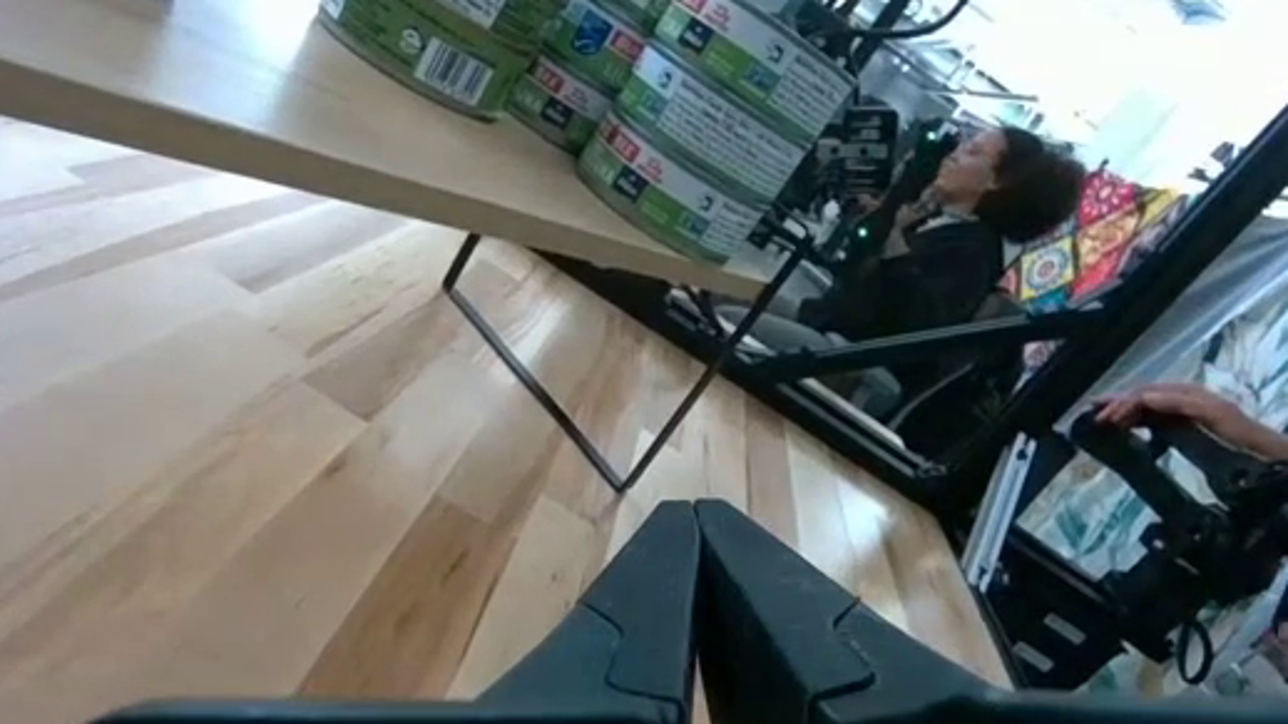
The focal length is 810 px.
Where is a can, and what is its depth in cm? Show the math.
Pixel: (647, 185)
Endpoints: (588, 146), (741, 243)
Size in pixels = √((741 - 588)² + (243 - 146)²) = 181 px
Real size ≈ 7.7 cm
Distance from the camera = focal length × real size / size in pixels = 810 × 7.7 / 181 = 34.5 cm
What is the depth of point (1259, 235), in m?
3.257
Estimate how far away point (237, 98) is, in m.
0.200
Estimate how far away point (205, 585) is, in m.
0.262
